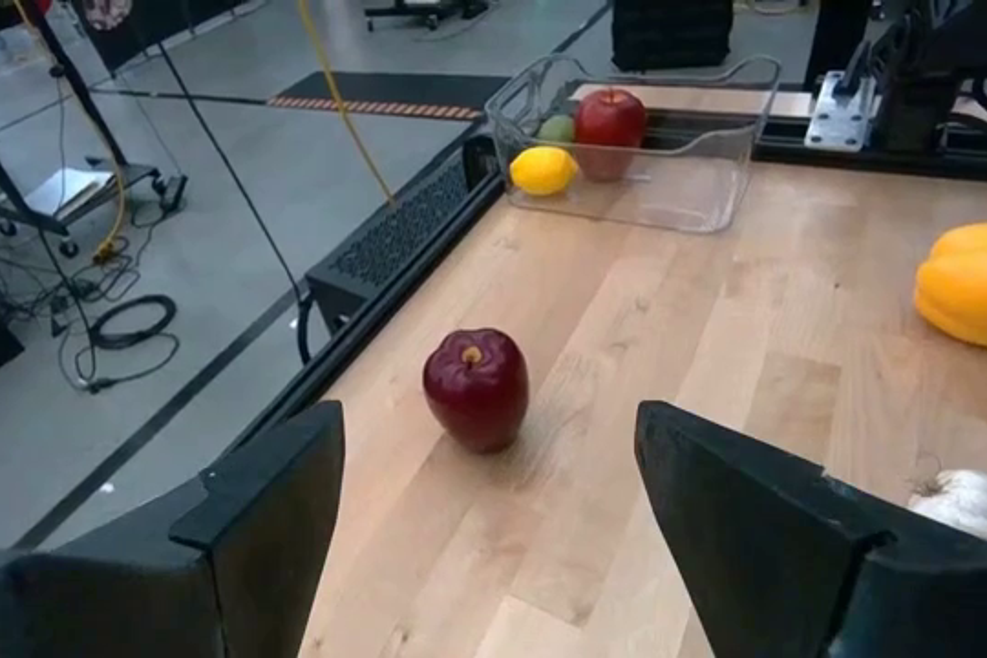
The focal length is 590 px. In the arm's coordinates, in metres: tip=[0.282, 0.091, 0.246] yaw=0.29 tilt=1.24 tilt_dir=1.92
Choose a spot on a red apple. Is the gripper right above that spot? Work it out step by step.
Red apple: pixel (476, 381)
Spot straight below the gripper: below the image
Offset right in the image ≈ -0.016 m
Offset up in the image ≈ 0.196 m
Image right, in the arm's axes = (cos(yaw), sin(yaw)) = (cos(0.29), sin(0.29)) = (0.958, 0.286)
Image up, in the arm's axes = (-sin(yaw), cos(yaw)) = (-0.286, 0.958)
Move = offset right · image right + offset up · image up = -0.016 · (0.958, 0.286) + 0.196 · (-0.286, 0.958) = (-0.071, 0.183) m
New position = tip + move = (0.282, 0.091) + (-0.071, 0.183) = (0.211, 0.274) m
Length of the move = √((-0.071)² + 0.183²) = 0.196 m
Lined up (within 0.02 m)? 0.196 ≥ 0.02, so no
